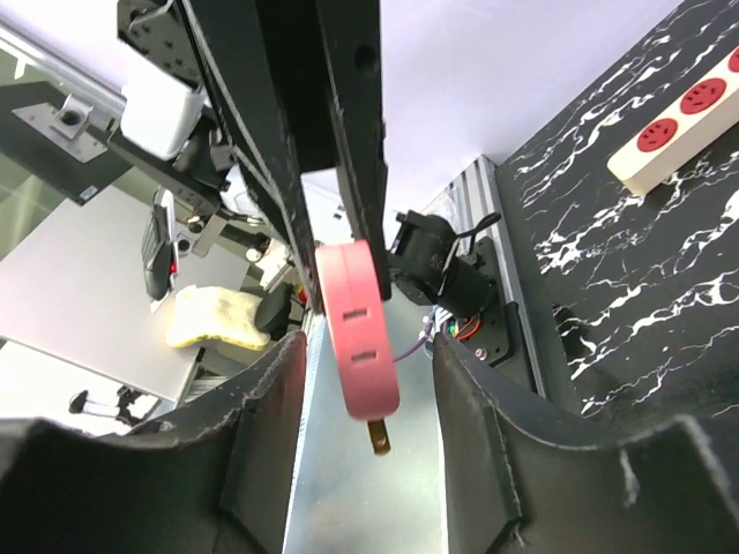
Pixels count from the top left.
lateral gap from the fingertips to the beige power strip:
right: 29.5 cm
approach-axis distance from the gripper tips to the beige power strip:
28.5 cm
